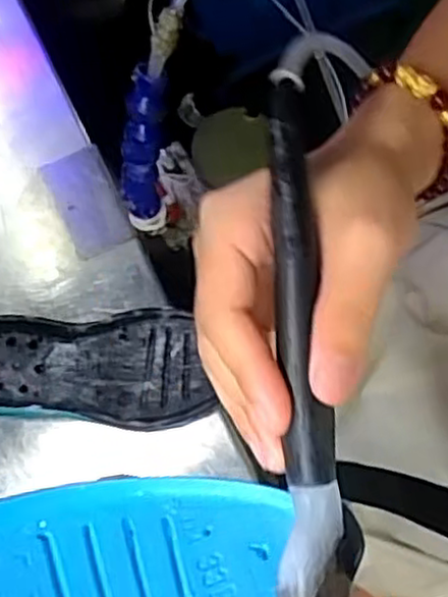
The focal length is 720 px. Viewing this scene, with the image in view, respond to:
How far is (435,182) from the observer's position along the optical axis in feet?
1.011

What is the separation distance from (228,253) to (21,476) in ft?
1.265

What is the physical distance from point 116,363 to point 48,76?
24.9 cm

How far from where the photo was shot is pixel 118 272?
56.7 cm

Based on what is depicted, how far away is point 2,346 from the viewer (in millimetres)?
539

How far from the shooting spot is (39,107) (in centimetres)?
60.4

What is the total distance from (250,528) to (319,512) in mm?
44

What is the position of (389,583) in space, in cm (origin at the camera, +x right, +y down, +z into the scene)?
(11.7, 20.2, 50.6)

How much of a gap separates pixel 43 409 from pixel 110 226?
148 millimetres

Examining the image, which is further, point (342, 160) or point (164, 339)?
point (164, 339)

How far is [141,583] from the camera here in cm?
23.9

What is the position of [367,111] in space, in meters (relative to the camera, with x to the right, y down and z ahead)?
(0.055, -0.072, 0.275)

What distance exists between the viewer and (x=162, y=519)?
257mm

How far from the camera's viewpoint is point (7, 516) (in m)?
0.245

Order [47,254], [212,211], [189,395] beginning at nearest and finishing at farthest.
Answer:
[212,211] < [189,395] < [47,254]

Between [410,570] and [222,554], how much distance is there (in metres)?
0.286

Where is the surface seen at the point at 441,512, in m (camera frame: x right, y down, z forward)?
(0.135, 0.133, 0.439)

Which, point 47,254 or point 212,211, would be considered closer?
point 212,211

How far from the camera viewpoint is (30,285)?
57.5 centimetres

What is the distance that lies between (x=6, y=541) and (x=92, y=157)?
398mm

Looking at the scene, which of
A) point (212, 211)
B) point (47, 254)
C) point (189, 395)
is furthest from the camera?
point (47, 254)

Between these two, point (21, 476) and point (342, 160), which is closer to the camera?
point (342, 160)

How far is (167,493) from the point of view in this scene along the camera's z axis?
26.1 cm
